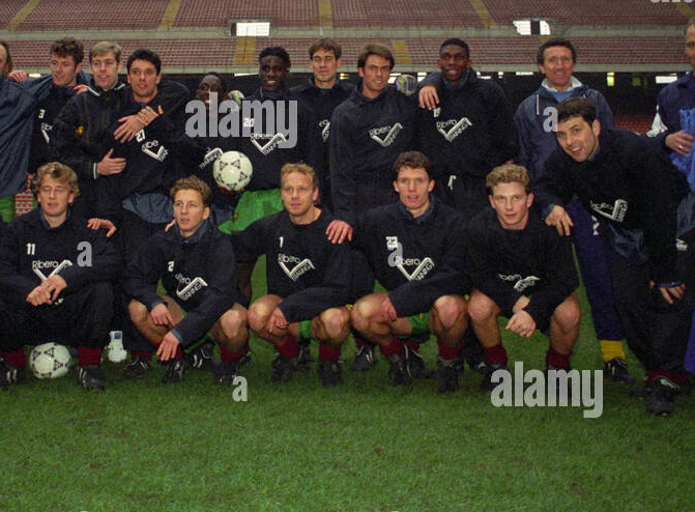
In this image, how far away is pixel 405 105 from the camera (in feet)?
18.2

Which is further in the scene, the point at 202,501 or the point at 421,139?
the point at 421,139

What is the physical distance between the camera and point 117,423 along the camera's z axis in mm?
3908

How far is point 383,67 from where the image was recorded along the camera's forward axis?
17.2 ft

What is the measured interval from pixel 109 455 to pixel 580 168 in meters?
3.18

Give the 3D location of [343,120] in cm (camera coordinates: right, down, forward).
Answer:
(-4, -101, 531)

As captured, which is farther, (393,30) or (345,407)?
(393,30)

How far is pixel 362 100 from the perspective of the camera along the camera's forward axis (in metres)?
5.43

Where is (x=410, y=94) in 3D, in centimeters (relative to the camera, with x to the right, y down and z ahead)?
(48, -126, 563)

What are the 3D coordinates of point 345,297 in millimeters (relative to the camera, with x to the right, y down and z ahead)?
(-29, 260, 4799)

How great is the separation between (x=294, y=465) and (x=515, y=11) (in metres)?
33.2

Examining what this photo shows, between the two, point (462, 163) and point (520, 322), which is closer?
point (520, 322)

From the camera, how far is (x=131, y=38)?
30719 millimetres

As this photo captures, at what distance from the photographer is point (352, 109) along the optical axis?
5353 mm

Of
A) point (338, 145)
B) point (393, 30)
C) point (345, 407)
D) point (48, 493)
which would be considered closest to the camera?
point (48, 493)

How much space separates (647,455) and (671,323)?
1031 millimetres

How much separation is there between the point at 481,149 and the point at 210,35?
2822 cm

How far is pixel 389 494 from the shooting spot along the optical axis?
127 inches

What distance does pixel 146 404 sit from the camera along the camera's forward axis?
4.28 metres

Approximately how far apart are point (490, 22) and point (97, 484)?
32.6 meters

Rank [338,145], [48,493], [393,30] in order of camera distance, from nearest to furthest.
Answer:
1. [48,493]
2. [338,145]
3. [393,30]

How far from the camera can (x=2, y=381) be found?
4.55 metres

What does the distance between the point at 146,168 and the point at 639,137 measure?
3.31 m
